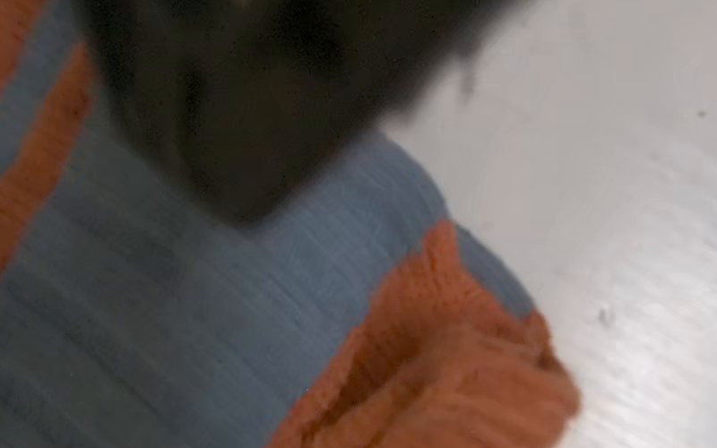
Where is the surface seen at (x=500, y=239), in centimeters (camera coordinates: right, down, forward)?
(2.3, 0.3, 10.1)

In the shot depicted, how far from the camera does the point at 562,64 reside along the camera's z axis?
104 mm

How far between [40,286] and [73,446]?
0.026 m

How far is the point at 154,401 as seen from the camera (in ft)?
0.305

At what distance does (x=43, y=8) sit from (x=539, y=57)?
0.278 feet

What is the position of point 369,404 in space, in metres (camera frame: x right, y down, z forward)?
(0.001, 0.025, 0.085)

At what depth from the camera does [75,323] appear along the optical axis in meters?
0.096

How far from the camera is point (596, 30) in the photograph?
10.5 centimetres

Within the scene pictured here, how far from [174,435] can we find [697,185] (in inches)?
3.62

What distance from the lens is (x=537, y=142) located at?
0.338 feet

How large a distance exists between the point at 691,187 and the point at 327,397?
66mm

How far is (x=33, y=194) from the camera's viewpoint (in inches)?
3.94

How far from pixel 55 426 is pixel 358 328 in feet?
0.173

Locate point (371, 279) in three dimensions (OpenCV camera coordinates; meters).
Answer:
(0.002, 0.008, 0.093)

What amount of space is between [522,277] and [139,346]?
64 mm

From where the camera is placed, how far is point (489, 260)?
9.8cm

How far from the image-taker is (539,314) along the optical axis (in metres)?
0.096

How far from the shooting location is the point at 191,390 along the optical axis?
93 millimetres
